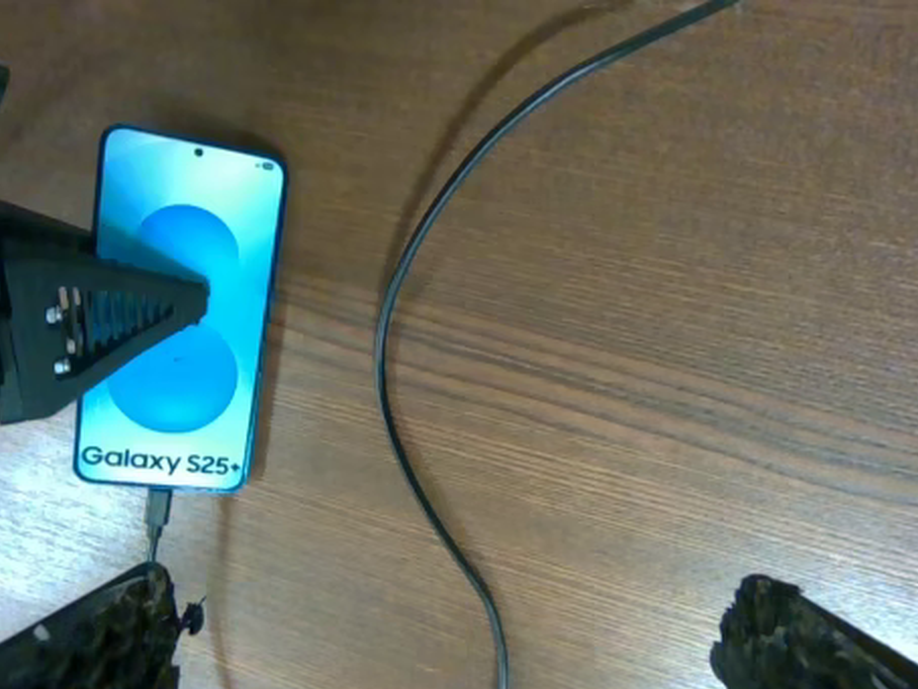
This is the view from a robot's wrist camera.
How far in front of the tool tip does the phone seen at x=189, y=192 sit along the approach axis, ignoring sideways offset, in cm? About 21.0 centimetres.
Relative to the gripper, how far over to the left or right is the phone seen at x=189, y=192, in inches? Left 4.6 inches.
